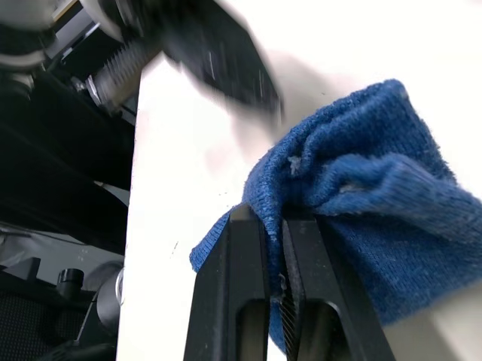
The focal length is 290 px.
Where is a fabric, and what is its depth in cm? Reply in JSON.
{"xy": [362, 163], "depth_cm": 7.3}
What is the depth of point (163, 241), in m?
0.182
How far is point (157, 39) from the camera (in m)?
0.139
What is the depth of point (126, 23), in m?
0.134
